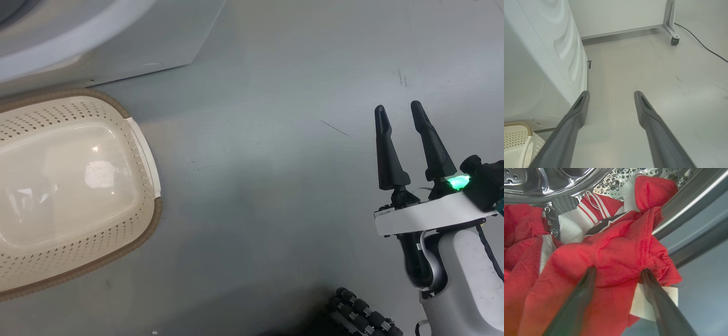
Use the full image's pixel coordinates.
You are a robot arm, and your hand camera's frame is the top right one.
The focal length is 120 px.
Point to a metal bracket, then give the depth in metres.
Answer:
(669, 28), 0.723 metres

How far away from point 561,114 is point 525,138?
158 mm

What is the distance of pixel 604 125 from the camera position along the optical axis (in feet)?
1.345

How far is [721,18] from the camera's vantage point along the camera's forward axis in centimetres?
88.3

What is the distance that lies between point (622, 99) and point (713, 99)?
1.123 ft

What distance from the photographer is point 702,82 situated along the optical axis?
1.650ft

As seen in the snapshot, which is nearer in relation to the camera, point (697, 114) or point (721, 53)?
point (697, 114)

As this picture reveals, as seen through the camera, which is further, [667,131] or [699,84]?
[699,84]

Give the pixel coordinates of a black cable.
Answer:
(721, 58)

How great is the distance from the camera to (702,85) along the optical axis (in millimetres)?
493

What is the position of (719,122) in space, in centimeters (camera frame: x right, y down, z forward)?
(33.8, 12.8, 38.9)

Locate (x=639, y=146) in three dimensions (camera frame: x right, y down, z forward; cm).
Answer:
(7.3, 19.3, 35.9)

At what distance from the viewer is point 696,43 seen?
0.695m

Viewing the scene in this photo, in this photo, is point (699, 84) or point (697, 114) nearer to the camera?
point (697, 114)

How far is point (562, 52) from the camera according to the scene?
29.4 cm

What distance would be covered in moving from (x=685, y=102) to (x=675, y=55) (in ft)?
0.987

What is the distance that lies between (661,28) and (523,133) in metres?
0.983

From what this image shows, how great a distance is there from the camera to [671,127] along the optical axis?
0.392 meters

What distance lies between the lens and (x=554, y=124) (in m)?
0.366
